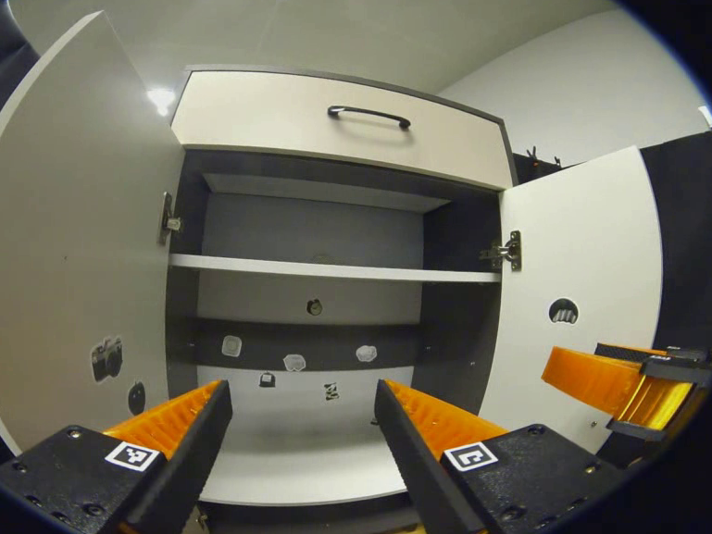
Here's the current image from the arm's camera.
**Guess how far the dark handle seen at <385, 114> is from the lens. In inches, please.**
6.0 in

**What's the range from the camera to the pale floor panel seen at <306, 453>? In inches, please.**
9.6 in

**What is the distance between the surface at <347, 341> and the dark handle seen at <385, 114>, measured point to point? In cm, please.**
22.8 cm

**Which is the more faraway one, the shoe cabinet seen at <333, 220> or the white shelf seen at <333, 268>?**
the shoe cabinet

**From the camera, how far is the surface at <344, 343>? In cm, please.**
28.3 cm

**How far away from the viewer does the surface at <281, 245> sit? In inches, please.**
10.4 in

